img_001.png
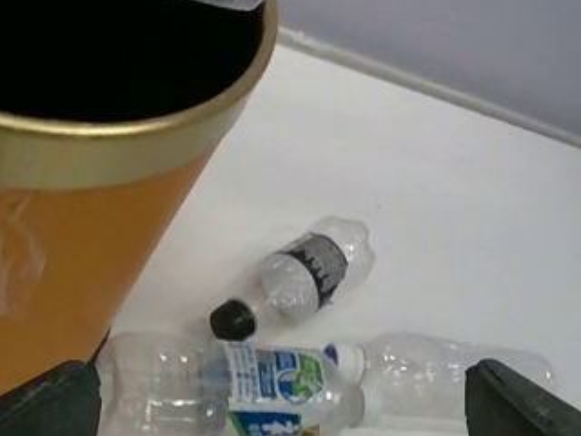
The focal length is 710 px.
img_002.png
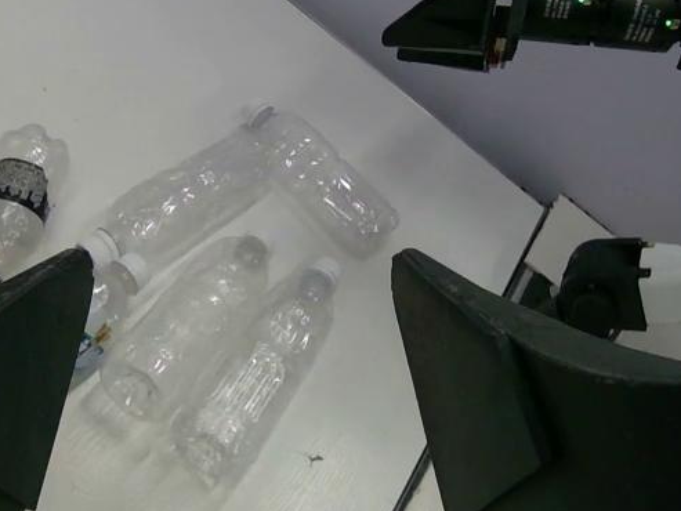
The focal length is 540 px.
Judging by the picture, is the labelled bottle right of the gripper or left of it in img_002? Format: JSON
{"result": "left"}

